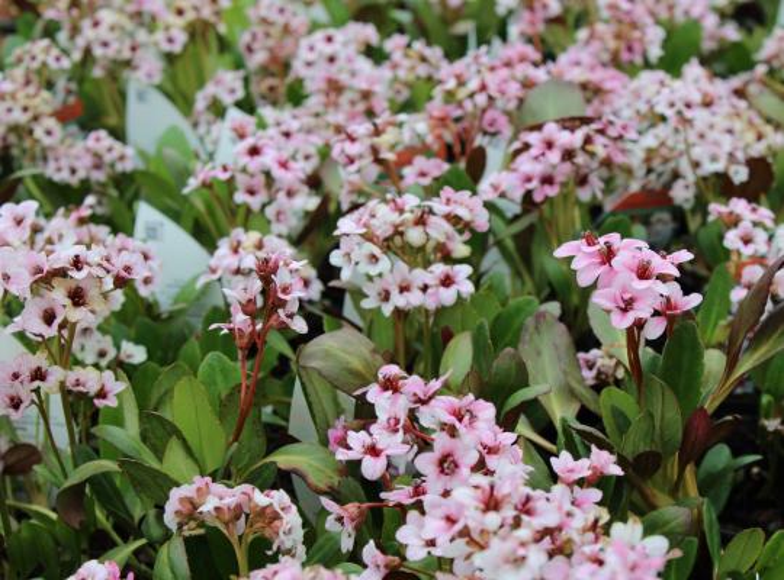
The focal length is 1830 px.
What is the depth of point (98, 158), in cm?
105.2
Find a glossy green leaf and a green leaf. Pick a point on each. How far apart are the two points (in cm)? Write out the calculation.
Glossy green leaf: at (199, 424), depth: about 76.2 cm
Green leaf: at (553, 366), depth: about 80.8 cm
Offset in the image plane: about 15.3 cm
Depth offset = 80.8 - 76.2 = 4.6 cm
Distance = sqrt(offset in the image plane^2 + depth offset^2) = sqrt(15.3^2 + 4.6^2) = 16.0 cm
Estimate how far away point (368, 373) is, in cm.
78.9
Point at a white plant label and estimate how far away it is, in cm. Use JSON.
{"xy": [173, 257], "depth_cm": 92.9}
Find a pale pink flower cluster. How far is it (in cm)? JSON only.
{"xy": [690, 131], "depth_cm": 99.3}
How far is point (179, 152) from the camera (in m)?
1.073
